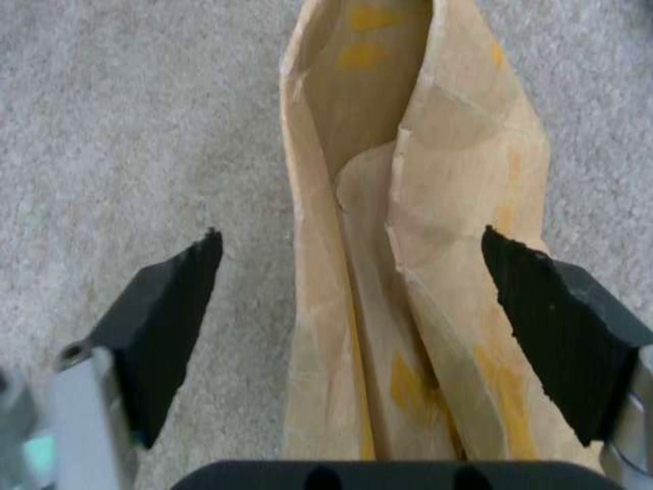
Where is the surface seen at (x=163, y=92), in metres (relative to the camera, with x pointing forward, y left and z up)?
(0.187, 0.093, 0.065)

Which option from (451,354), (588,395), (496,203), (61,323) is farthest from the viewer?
(61,323)

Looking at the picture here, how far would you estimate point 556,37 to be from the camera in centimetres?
15.7

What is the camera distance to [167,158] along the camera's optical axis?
0.592 feet

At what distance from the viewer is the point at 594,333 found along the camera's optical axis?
7.8 cm

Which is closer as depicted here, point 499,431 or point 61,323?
point 499,431

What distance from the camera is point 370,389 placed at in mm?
131

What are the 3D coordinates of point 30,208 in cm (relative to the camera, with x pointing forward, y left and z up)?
(18.9, 17.1, 1.6)

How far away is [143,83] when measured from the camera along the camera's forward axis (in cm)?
19.0

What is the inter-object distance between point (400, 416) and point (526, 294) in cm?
5.7

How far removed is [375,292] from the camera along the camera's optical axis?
0.455 feet

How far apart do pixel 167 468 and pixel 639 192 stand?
22.9 centimetres

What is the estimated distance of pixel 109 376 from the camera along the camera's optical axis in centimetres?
6.9

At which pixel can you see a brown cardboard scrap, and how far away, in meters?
(408, 259), 0.122 meters

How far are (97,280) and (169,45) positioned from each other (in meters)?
0.107

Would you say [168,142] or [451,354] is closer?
[451,354]

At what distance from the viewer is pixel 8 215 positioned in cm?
19.1
